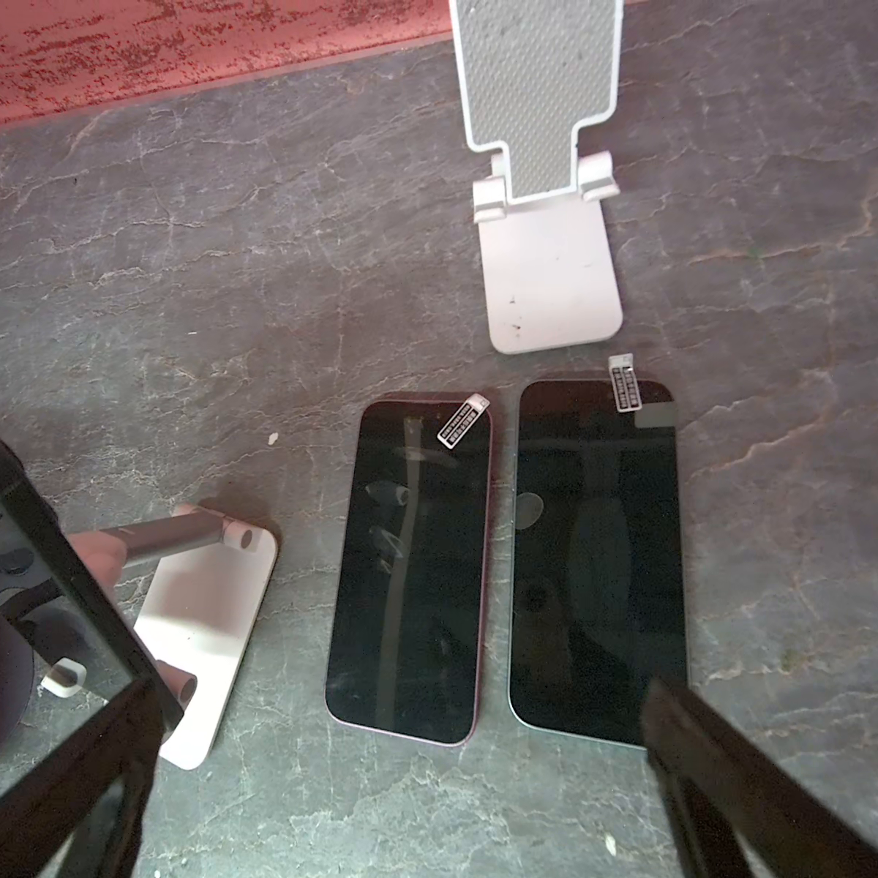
* **fingertips to the white sticker at (473, 407) (mm):** 173
* **remaining gripper advance to the grey-edged phone at (601, 595) (mm):** 101
* **the grey-edged phone at (601, 595) horizontal offset from tool tip (mm; count right as positive):** 89
